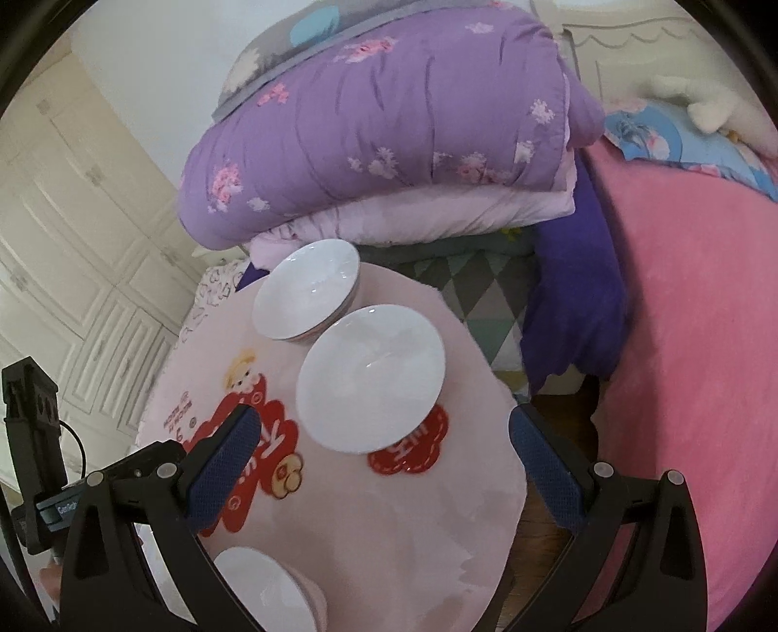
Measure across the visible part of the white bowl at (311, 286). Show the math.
Real span ≈ 12.3 cm
Edges: (263, 335), (353, 246)
Span in pixels = √((353 - 263)² + (335 - 246)²) = 127 px
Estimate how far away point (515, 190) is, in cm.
45.2
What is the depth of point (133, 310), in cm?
139.9
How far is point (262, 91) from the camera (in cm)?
49.4
